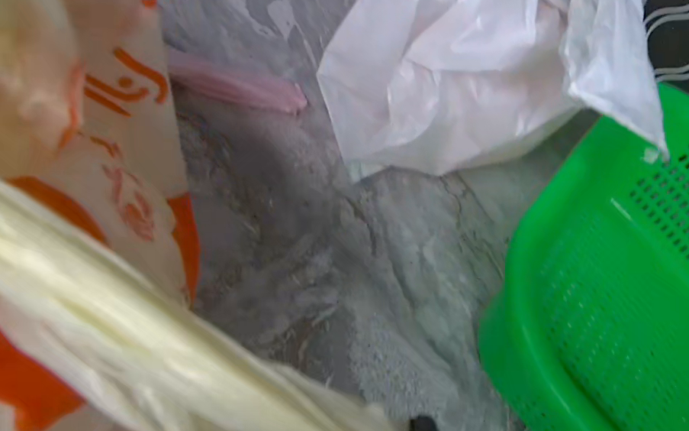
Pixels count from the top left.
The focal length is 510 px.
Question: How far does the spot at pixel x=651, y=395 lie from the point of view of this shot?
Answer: approx. 36.4 cm

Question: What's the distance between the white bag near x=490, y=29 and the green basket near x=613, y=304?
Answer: approx. 23.5 cm

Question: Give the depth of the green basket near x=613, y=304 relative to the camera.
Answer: approx. 38.2 cm

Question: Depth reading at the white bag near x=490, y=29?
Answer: approx. 26.6 cm

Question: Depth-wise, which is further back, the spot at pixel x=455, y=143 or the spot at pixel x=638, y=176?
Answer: the spot at pixel x=638, y=176

